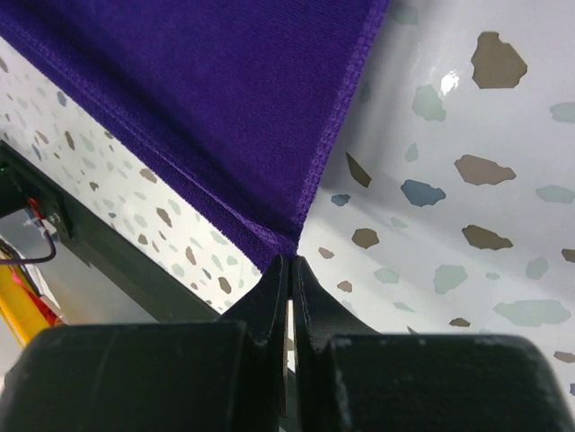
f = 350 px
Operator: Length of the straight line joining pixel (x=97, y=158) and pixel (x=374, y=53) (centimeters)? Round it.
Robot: about 28 centimeters
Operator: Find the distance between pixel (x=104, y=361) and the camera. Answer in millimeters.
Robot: about 32 millimeters
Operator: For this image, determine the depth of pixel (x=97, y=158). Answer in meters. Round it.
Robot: about 0.32 meters
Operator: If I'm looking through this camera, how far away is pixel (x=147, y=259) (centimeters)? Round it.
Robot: about 37 centimeters
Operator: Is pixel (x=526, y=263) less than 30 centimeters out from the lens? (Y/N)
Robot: Y
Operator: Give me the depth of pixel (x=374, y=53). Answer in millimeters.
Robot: about 136 millimeters
